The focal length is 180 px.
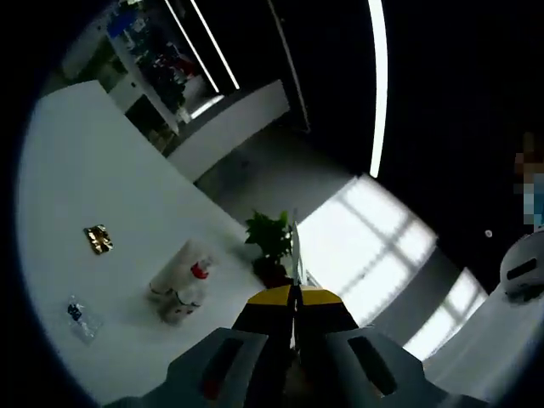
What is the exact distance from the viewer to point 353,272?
2.201 m

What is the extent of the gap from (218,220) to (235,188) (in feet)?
6.849

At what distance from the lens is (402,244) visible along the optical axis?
2.189 meters

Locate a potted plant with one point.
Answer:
(270,240)

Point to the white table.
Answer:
[102,187]

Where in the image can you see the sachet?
(294, 255)

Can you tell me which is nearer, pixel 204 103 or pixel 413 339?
pixel 413 339

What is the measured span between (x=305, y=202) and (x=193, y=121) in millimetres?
2283

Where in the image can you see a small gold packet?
(99, 239)

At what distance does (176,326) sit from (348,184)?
2.837m

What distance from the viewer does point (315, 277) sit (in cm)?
228.1

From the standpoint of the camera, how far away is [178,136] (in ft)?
7.645

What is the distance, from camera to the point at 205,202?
115.4 centimetres

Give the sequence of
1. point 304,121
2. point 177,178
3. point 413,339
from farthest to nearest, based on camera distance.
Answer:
point 304,121
point 413,339
point 177,178

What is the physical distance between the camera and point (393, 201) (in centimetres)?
249.2

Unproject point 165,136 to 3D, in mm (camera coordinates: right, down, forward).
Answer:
(-1928, -1136, 2139)

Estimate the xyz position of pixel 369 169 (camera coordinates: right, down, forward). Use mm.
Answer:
(1319, -658, 2718)

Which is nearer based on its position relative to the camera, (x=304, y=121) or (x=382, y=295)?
(x=382, y=295)

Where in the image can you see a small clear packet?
[77, 313]

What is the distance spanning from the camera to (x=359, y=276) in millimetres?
2157

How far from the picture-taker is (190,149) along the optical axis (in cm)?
236.9

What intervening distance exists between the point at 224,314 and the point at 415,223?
9.166 ft
